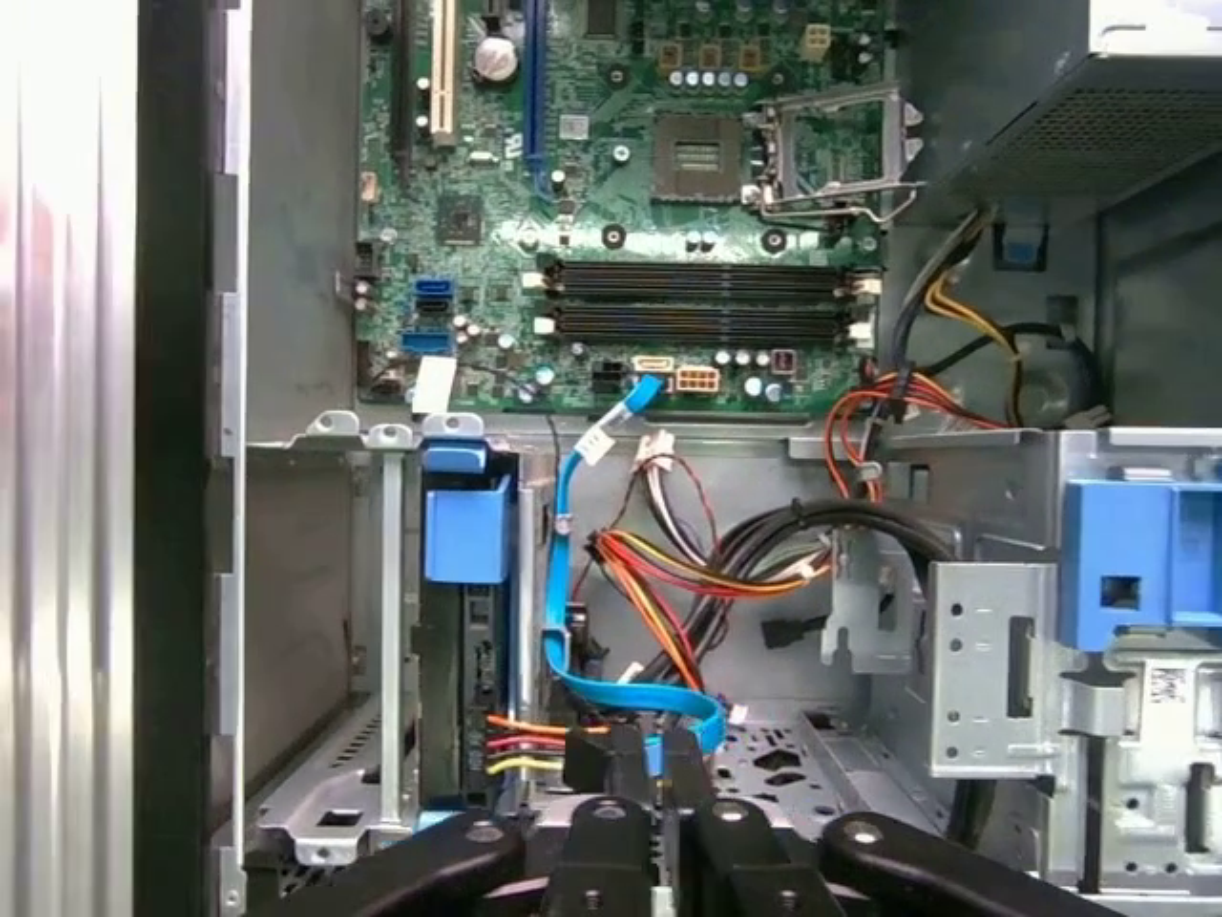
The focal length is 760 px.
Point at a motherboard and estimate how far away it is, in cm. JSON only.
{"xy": [613, 191], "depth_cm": 35.6}
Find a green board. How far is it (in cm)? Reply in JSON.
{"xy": [472, 218], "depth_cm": 35.4}
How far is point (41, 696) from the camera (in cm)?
20.7
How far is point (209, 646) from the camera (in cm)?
20.3
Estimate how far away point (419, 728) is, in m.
0.222
